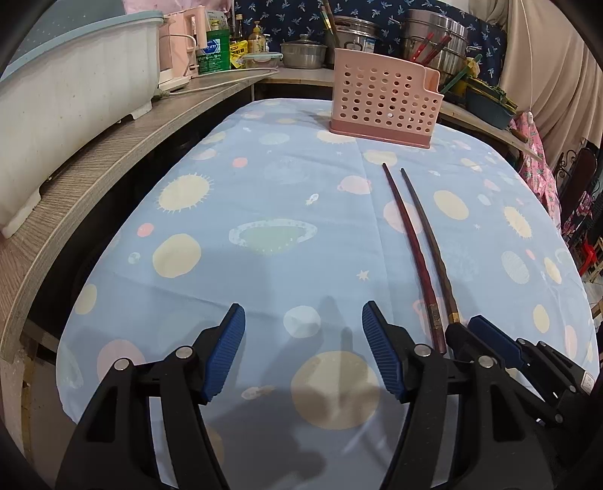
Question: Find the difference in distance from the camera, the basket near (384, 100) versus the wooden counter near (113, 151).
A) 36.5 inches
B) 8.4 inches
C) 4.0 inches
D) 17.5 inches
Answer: C

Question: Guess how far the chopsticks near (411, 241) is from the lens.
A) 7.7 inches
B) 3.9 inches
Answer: A

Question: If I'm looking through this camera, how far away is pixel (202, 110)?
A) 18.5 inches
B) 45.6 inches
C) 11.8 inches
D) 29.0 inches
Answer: C

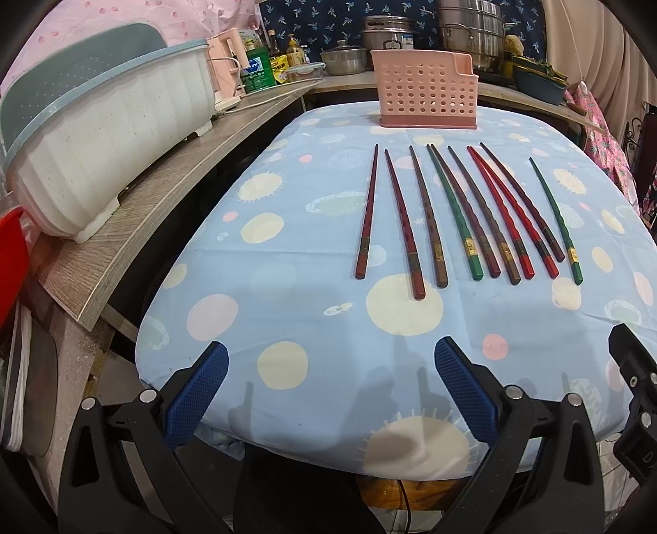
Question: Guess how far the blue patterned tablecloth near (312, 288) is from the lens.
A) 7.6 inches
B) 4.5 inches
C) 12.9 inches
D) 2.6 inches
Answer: A

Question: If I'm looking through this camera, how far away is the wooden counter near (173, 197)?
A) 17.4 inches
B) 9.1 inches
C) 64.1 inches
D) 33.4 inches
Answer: B

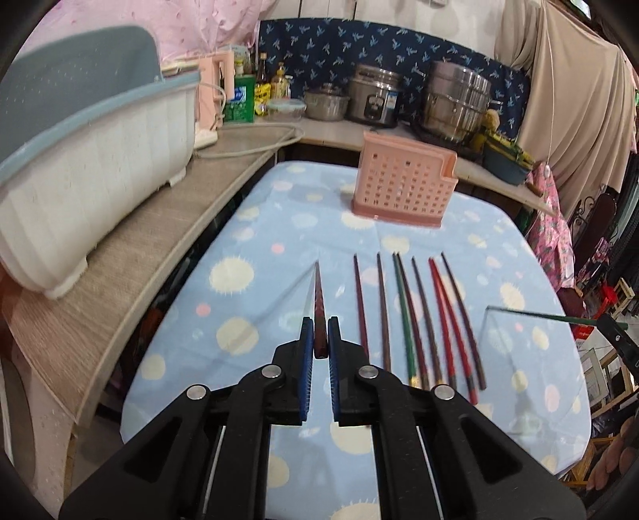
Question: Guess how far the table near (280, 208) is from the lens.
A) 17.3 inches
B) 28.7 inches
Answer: A

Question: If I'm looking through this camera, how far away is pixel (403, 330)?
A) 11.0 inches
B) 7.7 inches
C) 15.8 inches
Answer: A

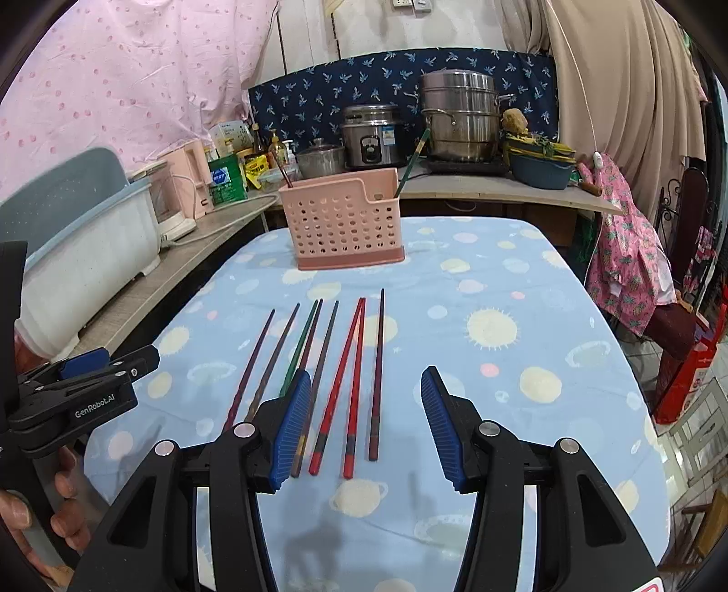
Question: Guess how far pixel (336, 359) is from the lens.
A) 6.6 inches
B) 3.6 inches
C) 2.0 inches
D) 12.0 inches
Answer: D

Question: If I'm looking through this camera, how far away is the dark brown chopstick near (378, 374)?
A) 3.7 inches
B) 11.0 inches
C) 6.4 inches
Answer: B

